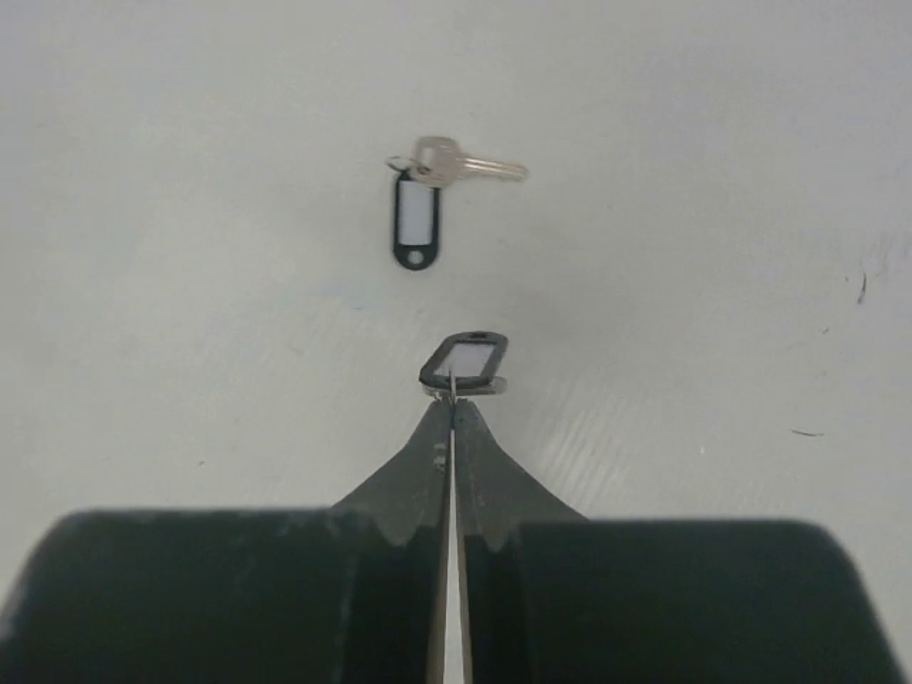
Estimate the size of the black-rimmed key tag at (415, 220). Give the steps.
Real size ~ 4.1 cm
Edge pixels: (414, 270), (417, 181)
Size in pixels = sqrt((417 - 414)**2 + (270 - 181)**2) = 89 px
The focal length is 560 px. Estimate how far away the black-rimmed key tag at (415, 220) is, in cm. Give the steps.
Depth = focal length * real size / size in pixels = 560 * 4.1 / 89 = 25.8 cm
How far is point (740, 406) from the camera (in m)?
0.246
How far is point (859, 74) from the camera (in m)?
0.247
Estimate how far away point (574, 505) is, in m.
0.250
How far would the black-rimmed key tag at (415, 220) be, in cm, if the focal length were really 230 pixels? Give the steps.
Depth = focal length * real size / size in pixels = 230 * 4.1 / 89 = 10.6 cm
